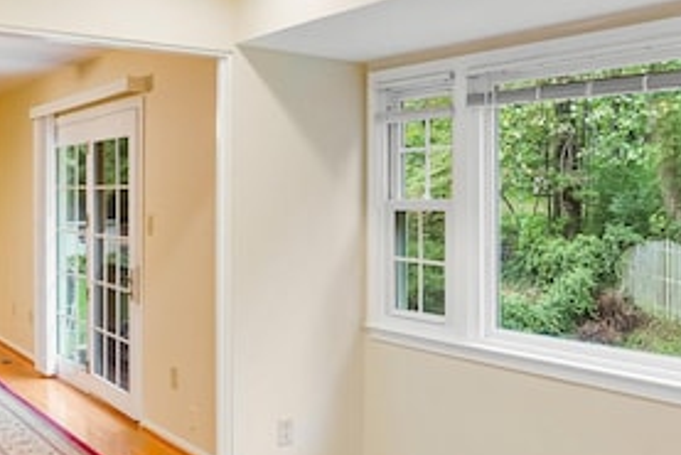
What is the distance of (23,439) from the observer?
15.5 feet

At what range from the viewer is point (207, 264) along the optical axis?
4.23m

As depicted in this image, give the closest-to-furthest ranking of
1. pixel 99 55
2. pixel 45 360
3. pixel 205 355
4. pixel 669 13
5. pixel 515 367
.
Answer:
1. pixel 669 13
2. pixel 515 367
3. pixel 205 355
4. pixel 99 55
5. pixel 45 360

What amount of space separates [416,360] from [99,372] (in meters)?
2.82

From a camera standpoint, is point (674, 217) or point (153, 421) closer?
point (674, 217)

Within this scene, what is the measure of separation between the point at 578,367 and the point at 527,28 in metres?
1.30

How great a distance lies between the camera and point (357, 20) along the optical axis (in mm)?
3041

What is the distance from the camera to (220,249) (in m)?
3.52

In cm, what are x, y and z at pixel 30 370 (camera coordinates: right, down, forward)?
(-249, 114, 652)

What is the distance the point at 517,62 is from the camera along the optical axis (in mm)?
3281

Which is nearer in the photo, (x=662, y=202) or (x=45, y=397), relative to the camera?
(x=662, y=202)

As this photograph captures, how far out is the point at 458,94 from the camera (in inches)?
139

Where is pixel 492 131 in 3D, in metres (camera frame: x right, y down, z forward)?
(0.65, -0.41, 3.51)

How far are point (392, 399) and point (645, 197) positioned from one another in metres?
1.50

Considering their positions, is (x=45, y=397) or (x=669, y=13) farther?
(x=45, y=397)

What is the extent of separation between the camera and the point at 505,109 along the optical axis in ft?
11.4

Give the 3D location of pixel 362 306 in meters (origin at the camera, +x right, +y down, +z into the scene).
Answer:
(0.10, 0.38, 3.98)

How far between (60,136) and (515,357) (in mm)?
4351

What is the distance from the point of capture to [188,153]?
440 cm

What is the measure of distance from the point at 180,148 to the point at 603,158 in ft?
7.57

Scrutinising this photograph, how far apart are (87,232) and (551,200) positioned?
3.71m

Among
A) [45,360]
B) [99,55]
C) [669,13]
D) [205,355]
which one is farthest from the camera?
[45,360]

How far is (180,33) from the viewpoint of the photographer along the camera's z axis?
3.34 metres
